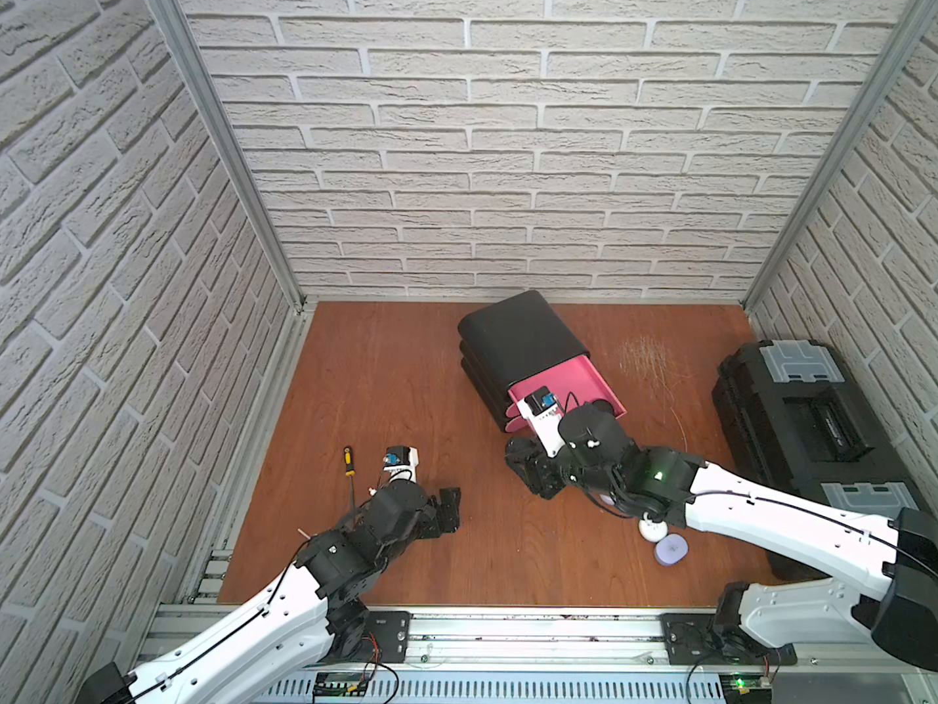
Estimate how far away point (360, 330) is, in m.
1.170
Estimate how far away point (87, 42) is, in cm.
62.2
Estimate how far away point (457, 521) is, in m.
0.736
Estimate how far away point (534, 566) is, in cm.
82.8
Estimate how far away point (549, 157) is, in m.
0.968
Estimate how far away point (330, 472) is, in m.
0.939
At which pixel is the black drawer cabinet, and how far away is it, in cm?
(507, 344), 96.2 cm
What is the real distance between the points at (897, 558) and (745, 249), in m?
0.877
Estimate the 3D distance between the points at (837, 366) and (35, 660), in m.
1.270
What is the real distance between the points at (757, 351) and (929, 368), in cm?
24.6
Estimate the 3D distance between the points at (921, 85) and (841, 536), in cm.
77.2
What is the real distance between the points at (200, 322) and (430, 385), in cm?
45.9
